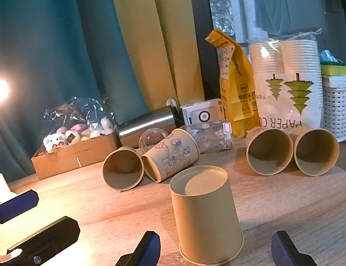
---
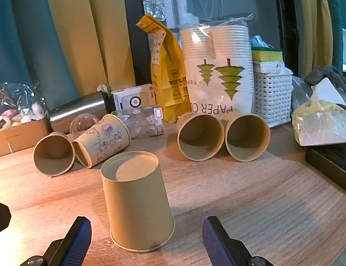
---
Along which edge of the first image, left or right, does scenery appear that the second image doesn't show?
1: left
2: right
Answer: 1: left
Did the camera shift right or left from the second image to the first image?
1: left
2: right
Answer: 1: left
